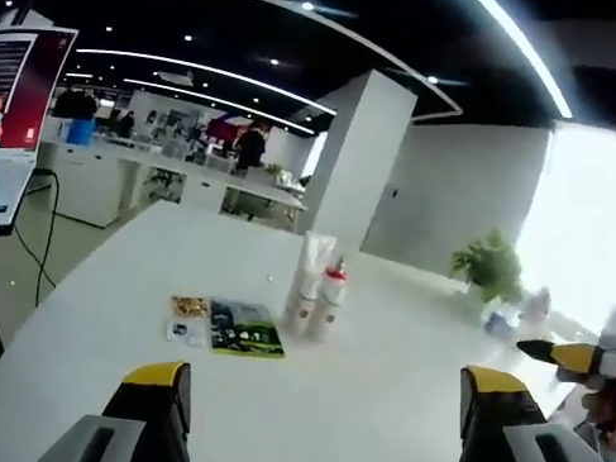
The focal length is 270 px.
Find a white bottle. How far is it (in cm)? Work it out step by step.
Pixel: (334, 277)
Opposite edges: (316, 339), (342, 257)
Size in pixels = √((342 - 316)² + (339 - 257)²) = 86 px
Real size ≈ 16.3 cm
Distance from the camera = focal length × real size / size in pixels = 270 × 16.3 / 86 = 51.2 cm
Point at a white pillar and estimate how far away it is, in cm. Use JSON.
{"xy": [373, 106], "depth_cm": 266.5}
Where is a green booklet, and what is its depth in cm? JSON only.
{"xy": [244, 330], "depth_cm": 43.0}
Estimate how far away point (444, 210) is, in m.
2.91
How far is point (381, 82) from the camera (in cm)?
258.1
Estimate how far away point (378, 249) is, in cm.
371.6
